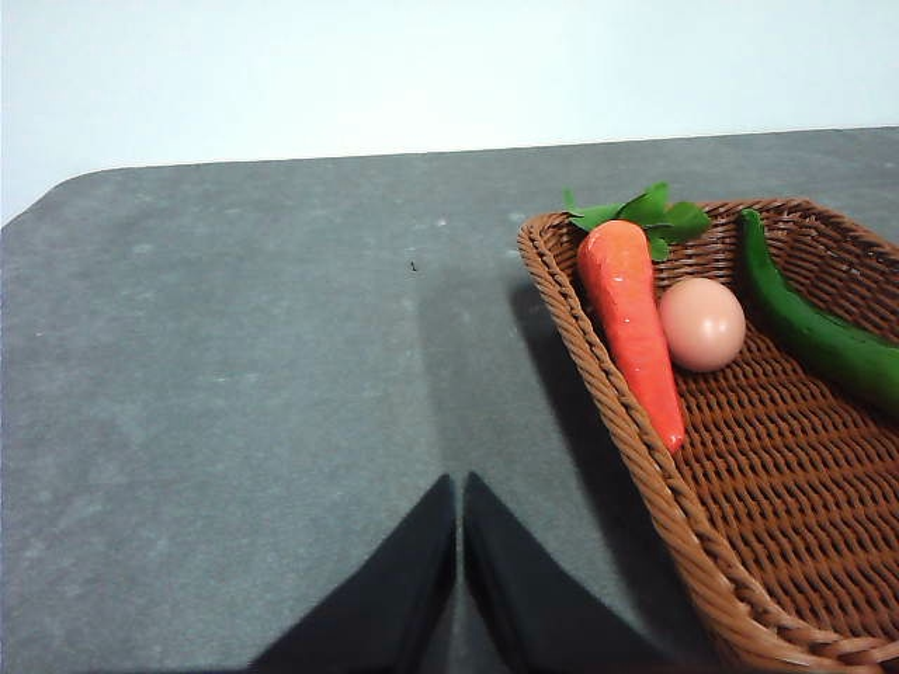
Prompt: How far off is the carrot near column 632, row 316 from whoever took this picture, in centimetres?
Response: 31.8

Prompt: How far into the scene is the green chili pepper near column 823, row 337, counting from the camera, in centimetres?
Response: 32.0

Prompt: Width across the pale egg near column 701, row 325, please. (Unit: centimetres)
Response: 4.2

